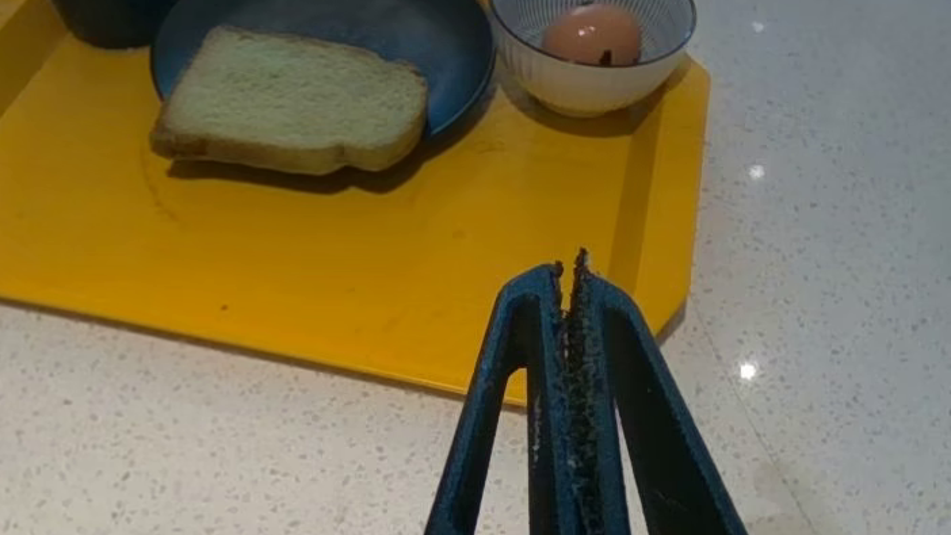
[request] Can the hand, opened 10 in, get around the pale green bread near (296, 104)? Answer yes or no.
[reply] yes
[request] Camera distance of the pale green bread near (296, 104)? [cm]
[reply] ~46.4 cm
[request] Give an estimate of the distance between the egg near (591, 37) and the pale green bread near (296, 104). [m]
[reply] ~0.171 m
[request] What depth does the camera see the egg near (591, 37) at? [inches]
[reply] ~19.4 in
